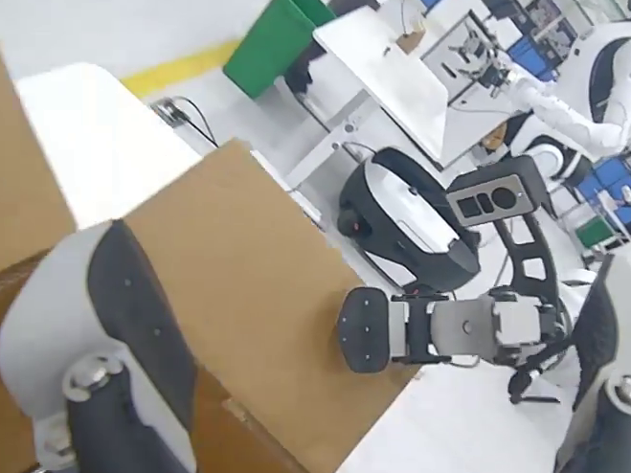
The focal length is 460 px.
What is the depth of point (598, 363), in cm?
9.4
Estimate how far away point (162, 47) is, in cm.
184.5
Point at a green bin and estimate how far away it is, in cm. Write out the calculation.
Location: (295, 10)
Edges: (256, 21), (296, 57)
Apparent size = √((296 − 256)² + (57 − 21)²) = 54 px
Actual size ≈ 21.2 cm
Distance = focal length × actual size ÷ apparent size = 460 × 21.2 ÷ 54 = 180.6 cm
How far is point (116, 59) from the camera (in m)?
1.612
